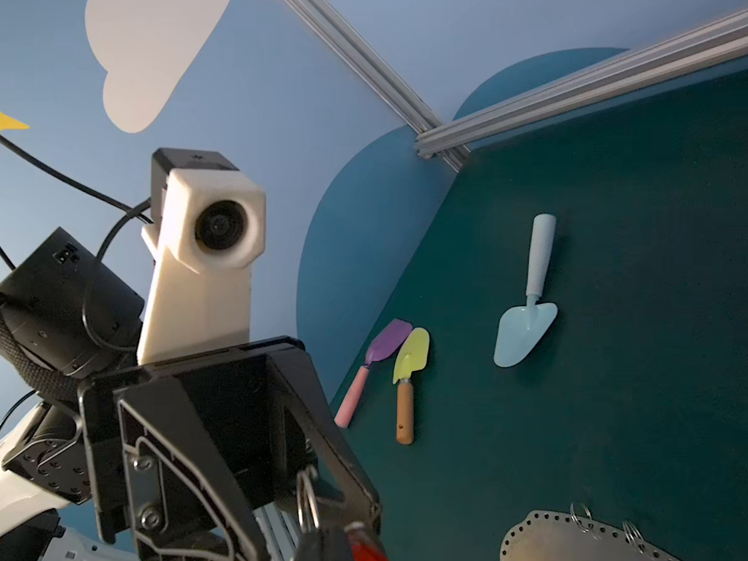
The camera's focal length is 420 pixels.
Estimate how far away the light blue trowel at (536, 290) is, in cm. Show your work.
Physical size ≈ 16.4 cm
Edges: (511, 366), (554, 241)
Size in the image = √((554 - 511)² + (366 - 241)²) = 132 px
Distance from the camera = focal length · physical size / size in the image = 420 · 16.4 / 132 = 52.2 cm
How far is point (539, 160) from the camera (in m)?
0.65
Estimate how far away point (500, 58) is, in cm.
62.5
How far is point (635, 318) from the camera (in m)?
0.41
